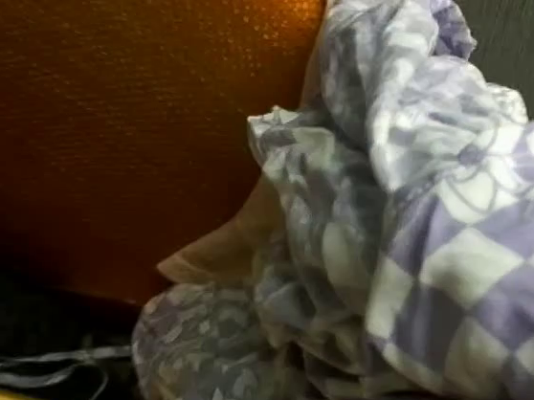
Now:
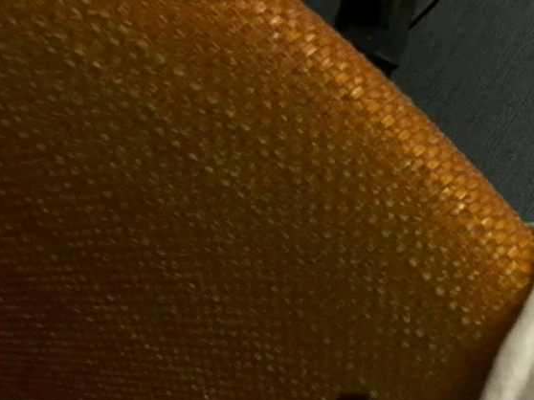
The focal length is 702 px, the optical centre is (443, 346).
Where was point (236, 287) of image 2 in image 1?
[135, 50]
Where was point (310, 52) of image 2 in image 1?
out of view
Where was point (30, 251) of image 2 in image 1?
out of view
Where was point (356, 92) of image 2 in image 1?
out of view
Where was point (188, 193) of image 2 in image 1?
out of view
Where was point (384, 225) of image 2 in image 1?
out of view
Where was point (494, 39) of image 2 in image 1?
out of view
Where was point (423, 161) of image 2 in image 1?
out of view
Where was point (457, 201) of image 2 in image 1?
out of view
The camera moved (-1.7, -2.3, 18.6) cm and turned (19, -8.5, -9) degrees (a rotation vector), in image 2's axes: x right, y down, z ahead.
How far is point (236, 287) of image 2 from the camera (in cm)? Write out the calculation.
Same point in image 1: (135, 50)
Lens distortion: small
With the camera's turn undone = (135, 50) rotated by (-19, 8.5, 9) degrees = (298, 275)
Disparity in x = 298 - 236 = 62 px
Pixels from centre = 298 - 443 = -145 px
Depth = (focal length * move right - pixels from centre * move ahead) / disparity = (702 * (-1.7) - (-145) * 18.6) / 62 = (-1193.4 - (-2697)) / 62 = 1503.6 / 62 = 24.3 cm
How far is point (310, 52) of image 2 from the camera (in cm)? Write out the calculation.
Same point in image 1: out of view, so can't triangulate
Depth by eye ~ 20.6 cm
